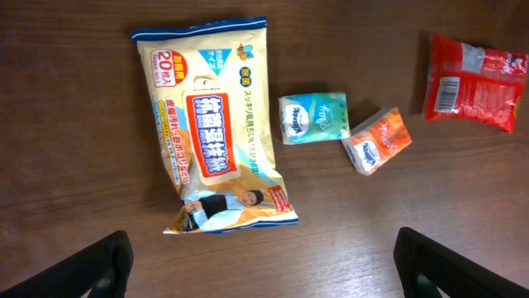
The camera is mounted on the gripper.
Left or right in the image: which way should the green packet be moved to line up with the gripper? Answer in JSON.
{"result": "left"}
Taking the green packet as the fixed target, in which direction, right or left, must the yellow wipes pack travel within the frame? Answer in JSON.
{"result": "right"}
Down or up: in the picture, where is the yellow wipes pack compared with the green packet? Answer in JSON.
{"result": "up"}
